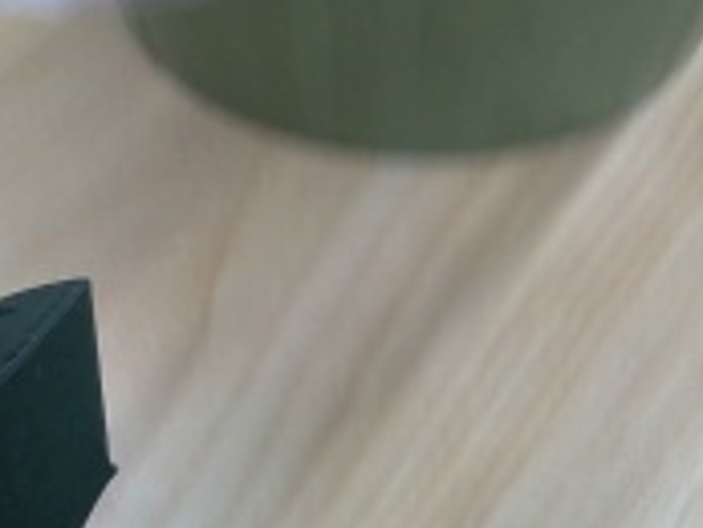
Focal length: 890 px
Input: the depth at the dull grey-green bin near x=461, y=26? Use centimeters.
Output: around 16.9cm
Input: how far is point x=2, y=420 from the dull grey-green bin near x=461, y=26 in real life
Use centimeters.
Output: around 12.3cm
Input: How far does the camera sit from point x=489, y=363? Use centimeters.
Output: around 17.1cm
